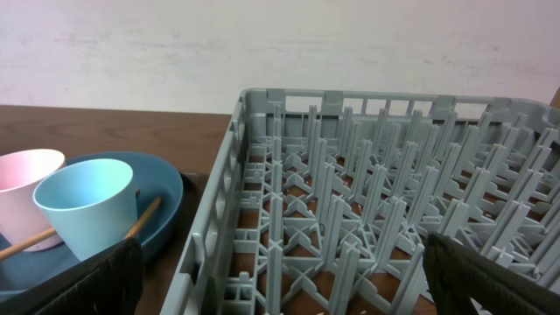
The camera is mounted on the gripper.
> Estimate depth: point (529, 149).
18 inches
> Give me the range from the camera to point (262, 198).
14 inches
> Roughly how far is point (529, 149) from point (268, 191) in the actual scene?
17 inches
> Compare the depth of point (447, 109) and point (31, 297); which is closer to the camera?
point (31, 297)
